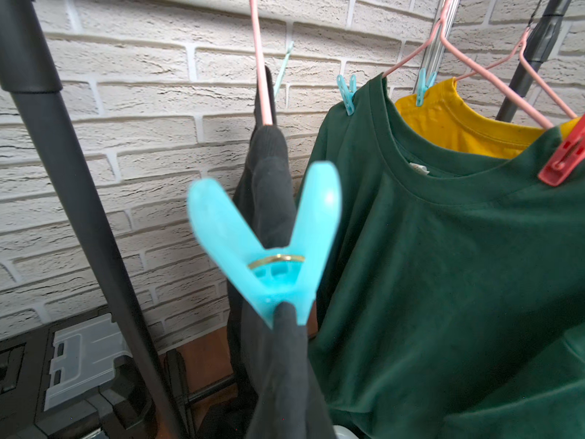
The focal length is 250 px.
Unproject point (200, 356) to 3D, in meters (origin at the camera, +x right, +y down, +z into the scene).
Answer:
(-0.217, 0.302, 0.572)

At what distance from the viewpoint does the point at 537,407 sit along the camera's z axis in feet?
0.552

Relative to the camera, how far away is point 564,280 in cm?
16.3

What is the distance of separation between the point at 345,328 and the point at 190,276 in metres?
0.365

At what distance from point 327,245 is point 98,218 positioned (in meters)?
0.187

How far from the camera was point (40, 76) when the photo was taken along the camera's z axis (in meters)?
0.136

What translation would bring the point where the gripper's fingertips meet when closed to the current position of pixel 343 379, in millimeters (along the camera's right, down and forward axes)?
(82, 188, 296)

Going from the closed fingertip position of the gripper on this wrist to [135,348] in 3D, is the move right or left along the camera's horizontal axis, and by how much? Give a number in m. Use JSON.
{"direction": "left", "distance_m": 0.162}

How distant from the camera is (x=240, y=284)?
8.7 centimetres

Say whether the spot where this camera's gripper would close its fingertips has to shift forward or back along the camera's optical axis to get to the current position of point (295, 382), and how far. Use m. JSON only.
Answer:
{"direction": "back", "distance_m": 0.028}

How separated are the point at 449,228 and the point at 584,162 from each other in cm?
9.3

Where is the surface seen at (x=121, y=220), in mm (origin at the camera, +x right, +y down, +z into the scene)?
(-305, 1, 439)

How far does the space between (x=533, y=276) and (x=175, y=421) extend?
1.451 feet

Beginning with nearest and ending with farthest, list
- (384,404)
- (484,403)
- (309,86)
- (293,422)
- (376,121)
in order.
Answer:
(293,422)
(484,403)
(376,121)
(384,404)
(309,86)

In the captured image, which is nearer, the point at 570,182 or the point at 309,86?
the point at 570,182

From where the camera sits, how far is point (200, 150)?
0.458 meters

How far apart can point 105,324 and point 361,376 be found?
43.9 cm

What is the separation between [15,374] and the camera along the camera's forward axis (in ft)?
1.157

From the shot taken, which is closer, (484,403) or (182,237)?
(484,403)

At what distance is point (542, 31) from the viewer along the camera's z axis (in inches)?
13.76

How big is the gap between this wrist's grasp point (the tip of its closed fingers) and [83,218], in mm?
180

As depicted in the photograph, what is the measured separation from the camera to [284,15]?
42.8 cm

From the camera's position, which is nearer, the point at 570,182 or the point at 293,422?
the point at 293,422

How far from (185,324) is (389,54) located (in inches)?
31.02

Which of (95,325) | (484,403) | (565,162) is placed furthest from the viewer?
(95,325)

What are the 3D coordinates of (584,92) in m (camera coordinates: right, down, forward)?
(0.529, -0.215, 0.454)

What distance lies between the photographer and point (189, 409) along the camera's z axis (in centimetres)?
46.5
